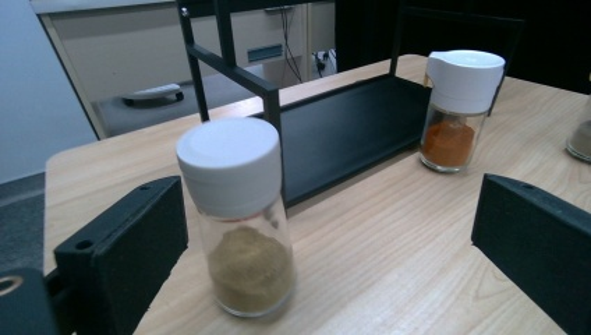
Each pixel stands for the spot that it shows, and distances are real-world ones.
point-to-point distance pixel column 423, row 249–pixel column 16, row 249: 143.5 centimeters.
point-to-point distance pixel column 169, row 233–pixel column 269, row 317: 19.2 centimeters.
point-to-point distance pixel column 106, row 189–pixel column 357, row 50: 145.4 centimeters.
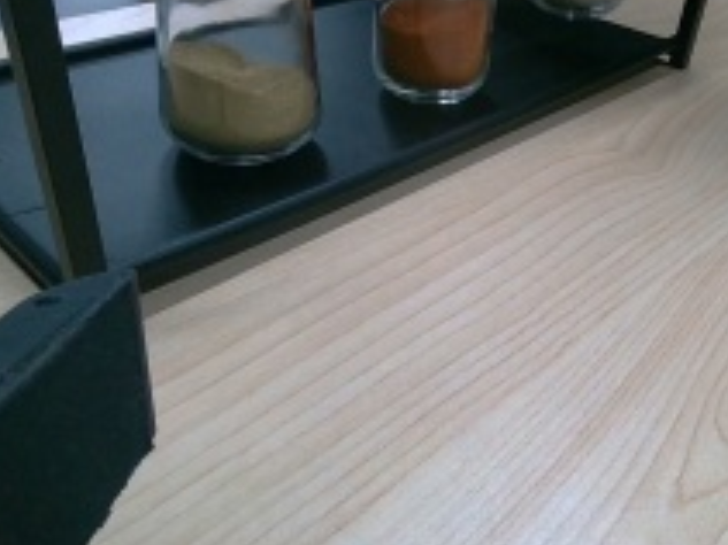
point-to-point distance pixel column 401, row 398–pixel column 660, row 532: 8.4 centimeters.
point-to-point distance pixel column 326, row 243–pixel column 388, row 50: 13.2 centimeters.
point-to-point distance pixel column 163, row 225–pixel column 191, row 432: 10.5 centimeters.
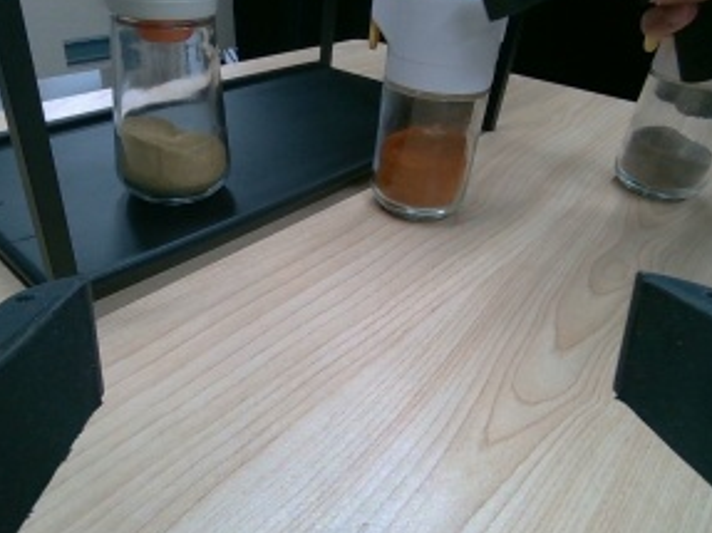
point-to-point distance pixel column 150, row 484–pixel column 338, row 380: 8.7 centimeters.
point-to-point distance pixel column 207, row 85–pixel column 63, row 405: 25.5 centimeters.
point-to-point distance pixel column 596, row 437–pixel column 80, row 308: 20.7 centimeters.
